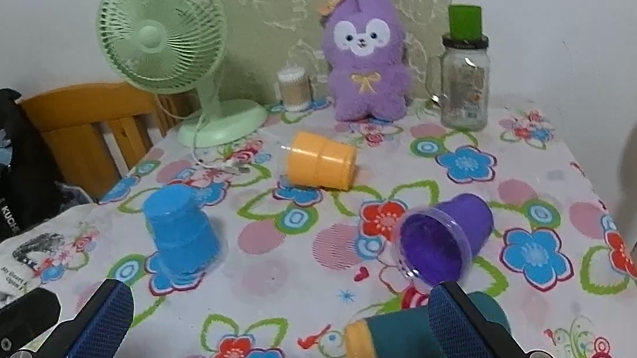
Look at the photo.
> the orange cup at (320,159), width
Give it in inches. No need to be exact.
3 inches
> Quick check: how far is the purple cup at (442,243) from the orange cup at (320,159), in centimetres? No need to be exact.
16 centimetres
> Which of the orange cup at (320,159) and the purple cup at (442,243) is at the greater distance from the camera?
The orange cup
